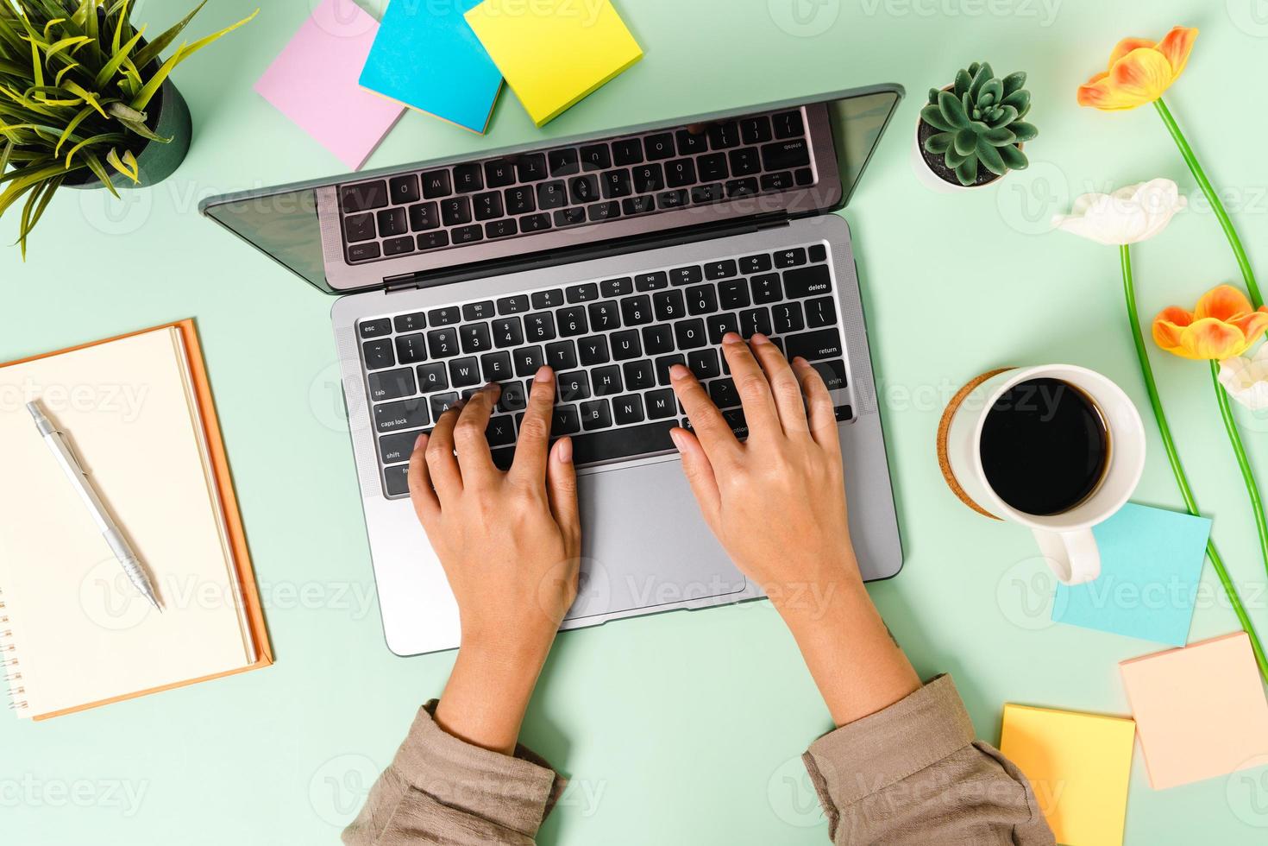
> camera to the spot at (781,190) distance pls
48.7 centimeters
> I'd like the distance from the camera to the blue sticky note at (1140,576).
51.4 centimeters
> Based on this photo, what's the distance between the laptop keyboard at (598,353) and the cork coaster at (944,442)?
20.7 centimeters
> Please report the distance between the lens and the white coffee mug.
44.9 centimeters
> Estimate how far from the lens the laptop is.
49.8 centimeters
